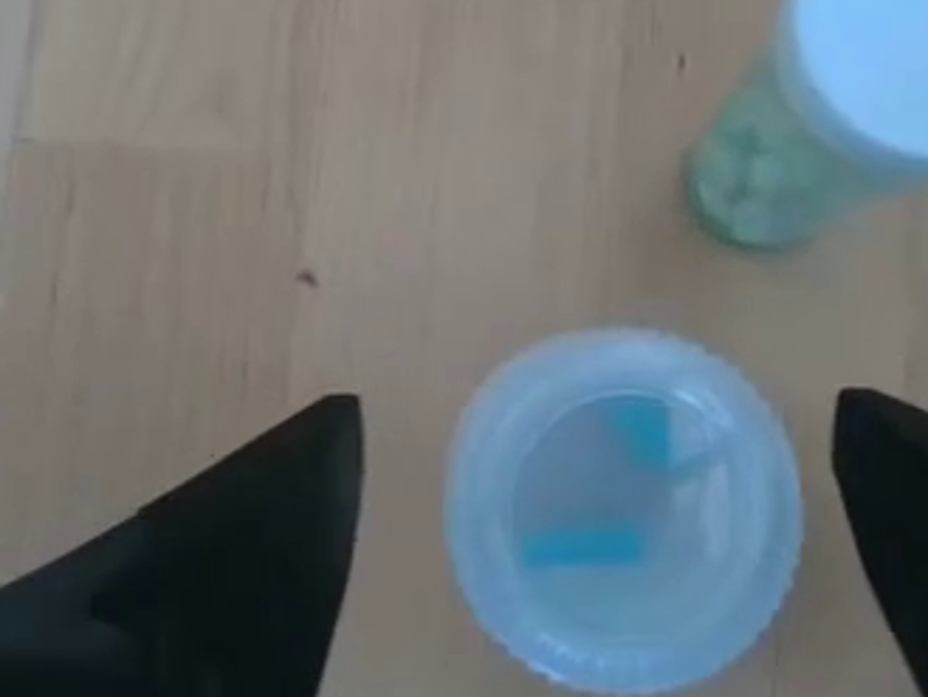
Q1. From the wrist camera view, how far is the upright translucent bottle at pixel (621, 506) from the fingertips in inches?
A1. 1.2 inches

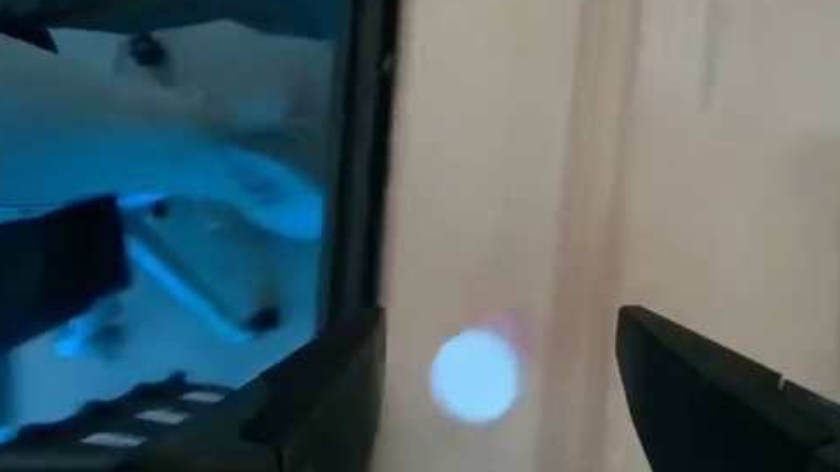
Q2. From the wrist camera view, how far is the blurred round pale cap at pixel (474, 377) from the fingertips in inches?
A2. 2.5 inches

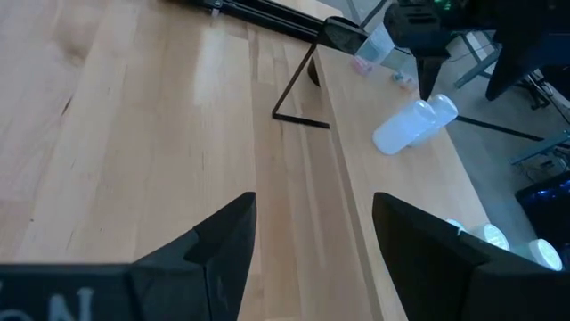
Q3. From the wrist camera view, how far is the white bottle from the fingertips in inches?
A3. 8.6 inches

